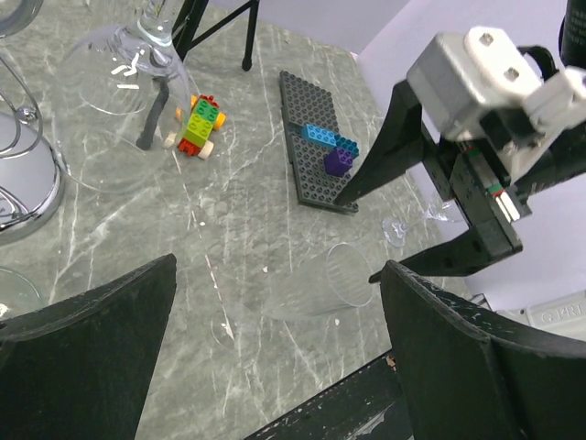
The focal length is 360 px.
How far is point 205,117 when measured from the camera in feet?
1.599

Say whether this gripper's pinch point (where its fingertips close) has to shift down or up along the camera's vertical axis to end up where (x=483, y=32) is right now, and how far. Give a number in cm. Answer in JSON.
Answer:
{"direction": "up", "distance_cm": 9.4}

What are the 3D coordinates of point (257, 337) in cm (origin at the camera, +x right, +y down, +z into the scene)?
(-4.3, 14.4, 44.8)

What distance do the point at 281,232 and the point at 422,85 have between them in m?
0.397

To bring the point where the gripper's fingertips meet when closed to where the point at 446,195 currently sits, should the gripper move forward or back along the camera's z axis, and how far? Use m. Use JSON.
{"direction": "forward", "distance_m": 0.108}

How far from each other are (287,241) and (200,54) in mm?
355

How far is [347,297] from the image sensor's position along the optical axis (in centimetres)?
29.2

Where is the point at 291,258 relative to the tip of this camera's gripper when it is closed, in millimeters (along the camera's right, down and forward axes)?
(6, 35, 386)

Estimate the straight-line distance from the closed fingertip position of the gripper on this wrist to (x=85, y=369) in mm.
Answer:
80

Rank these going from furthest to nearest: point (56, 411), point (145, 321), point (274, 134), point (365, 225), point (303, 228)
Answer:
point (365, 225)
point (274, 134)
point (303, 228)
point (145, 321)
point (56, 411)

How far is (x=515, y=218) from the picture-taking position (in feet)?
0.631

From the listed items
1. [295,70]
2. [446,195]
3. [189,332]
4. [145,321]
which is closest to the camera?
[145,321]

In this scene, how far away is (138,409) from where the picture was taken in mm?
114

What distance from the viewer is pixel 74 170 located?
40.1cm

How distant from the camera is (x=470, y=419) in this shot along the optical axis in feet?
0.243

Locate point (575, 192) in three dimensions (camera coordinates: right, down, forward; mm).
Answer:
(543, -58, 678)

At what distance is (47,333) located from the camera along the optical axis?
7.2 cm

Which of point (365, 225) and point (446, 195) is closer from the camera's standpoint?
point (446, 195)

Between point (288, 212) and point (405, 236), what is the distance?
0.296 m

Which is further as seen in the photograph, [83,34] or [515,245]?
[83,34]

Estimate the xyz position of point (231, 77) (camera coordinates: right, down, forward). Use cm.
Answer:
(-10.7, -25.5, 63.0)

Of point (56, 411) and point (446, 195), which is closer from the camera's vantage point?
point (56, 411)

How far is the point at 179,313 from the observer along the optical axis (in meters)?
0.403

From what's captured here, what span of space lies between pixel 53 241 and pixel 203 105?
0.833 ft

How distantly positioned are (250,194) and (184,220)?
0.119 m

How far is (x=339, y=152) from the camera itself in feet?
2.046

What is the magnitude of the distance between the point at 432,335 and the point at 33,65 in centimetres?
52.8
